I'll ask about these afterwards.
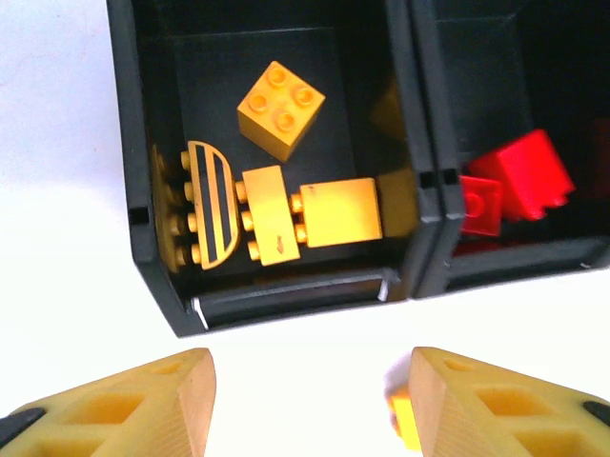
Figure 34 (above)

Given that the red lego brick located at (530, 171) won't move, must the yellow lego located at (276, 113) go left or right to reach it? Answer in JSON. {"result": "right"}
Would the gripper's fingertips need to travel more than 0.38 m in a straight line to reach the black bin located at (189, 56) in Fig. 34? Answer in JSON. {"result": false}
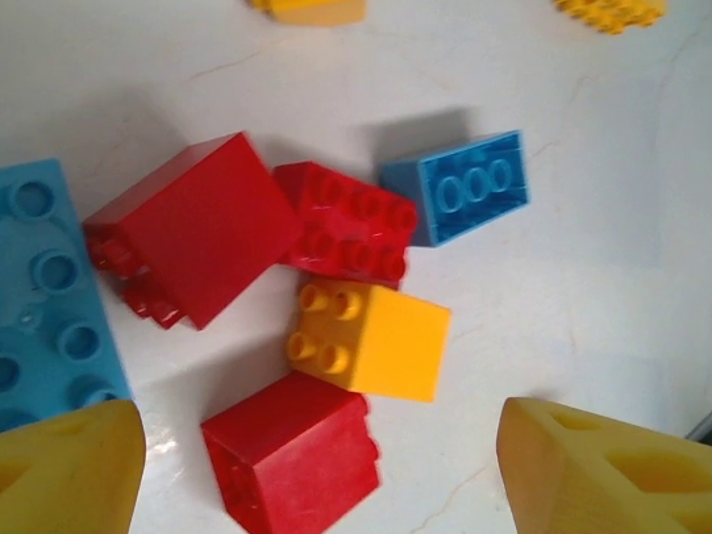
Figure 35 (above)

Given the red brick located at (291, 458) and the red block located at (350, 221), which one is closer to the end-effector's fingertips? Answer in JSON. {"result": "red brick"}
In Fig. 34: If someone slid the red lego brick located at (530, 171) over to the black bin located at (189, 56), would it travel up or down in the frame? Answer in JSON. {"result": "up"}
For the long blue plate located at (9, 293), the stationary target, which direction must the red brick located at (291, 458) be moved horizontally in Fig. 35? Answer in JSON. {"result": "left"}
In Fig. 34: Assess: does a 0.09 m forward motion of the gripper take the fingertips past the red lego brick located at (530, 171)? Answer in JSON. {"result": false}
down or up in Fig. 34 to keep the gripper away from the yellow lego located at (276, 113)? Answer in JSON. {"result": "down"}
